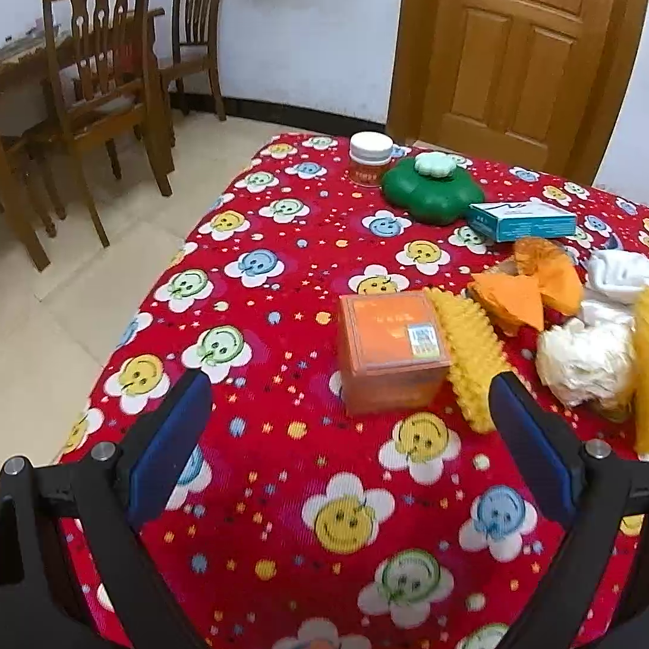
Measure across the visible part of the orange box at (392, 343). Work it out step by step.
Real size ≈ 5.6 cm
Opposite edges: (388, 293), (398, 408)
Apparent size = √((398 − 388)² + (408 − 293)²) = 115 px
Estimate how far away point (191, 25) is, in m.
1.54
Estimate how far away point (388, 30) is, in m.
1.31
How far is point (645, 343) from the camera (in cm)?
14.1
